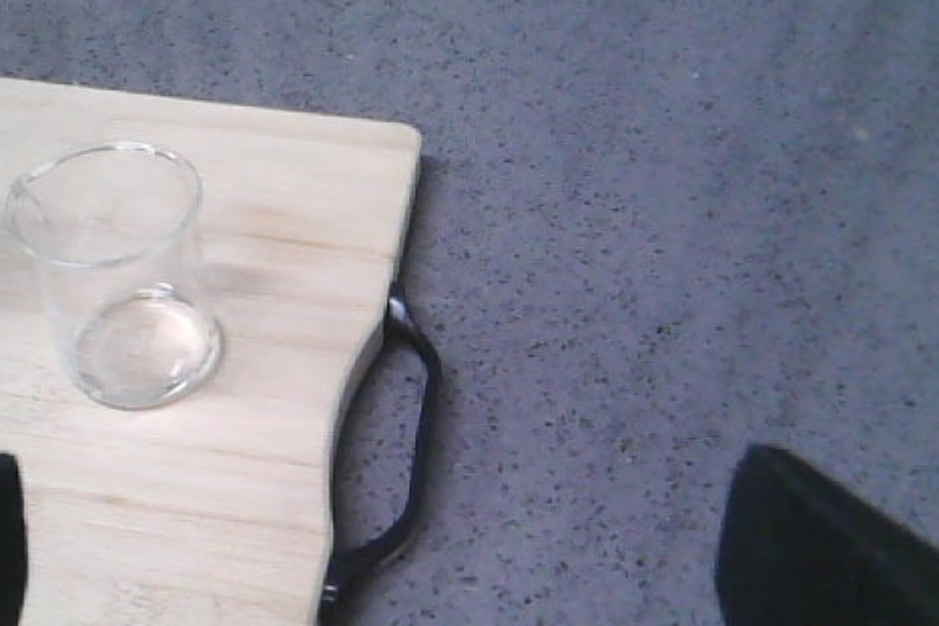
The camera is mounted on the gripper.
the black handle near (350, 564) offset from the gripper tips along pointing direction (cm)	11.0
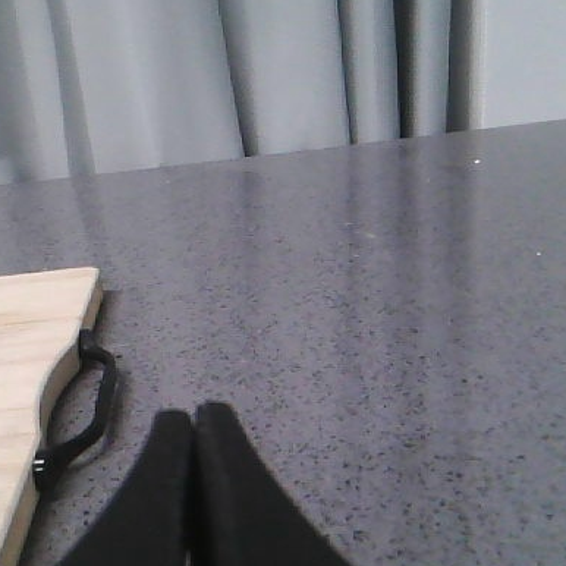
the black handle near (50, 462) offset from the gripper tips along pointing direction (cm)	12.7
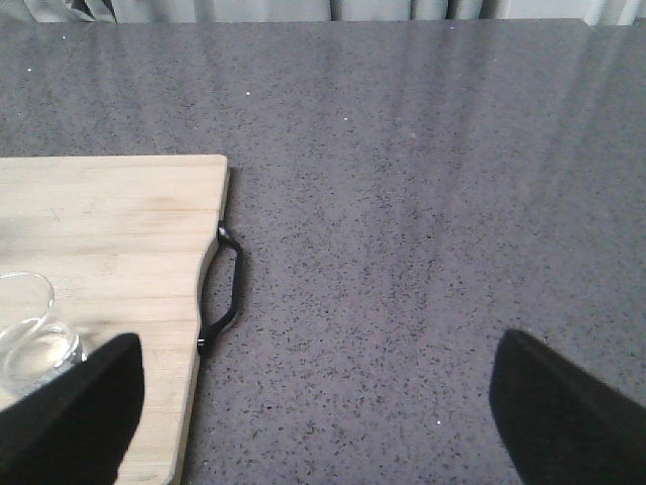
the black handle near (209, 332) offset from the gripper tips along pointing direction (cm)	17.5
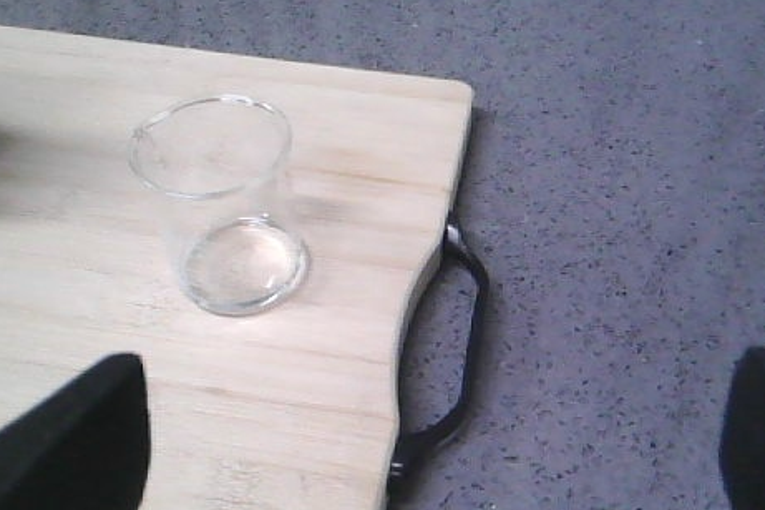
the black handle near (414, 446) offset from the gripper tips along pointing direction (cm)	11.0
